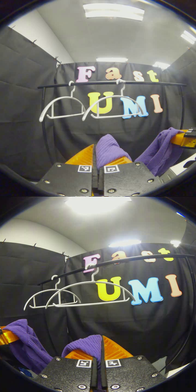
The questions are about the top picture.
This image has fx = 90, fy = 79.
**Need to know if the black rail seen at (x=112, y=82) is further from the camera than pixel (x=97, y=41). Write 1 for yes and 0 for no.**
0

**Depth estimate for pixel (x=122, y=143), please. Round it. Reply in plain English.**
The distance from the camera to pixel (x=122, y=143) is 84 cm.

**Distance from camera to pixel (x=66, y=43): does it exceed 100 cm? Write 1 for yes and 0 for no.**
1

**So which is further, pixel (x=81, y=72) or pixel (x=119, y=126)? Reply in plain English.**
Between pixel (x=119, y=126) and pixel (x=81, y=72), the one that lies farther from the camera is pixel (x=81, y=72).

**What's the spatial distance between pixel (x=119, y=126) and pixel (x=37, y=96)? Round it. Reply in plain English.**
The straight-line distance between pixel (x=119, y=126) and pixel (x=37, y=96) is 106 cm.

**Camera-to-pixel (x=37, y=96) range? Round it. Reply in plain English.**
Along the camera's viewing axis, pixel (x=37, y=96) is 89 cm out.

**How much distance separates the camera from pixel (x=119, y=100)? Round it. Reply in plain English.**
Looking through the camera, pixel (x=119, y=100) is about 111 cm away.

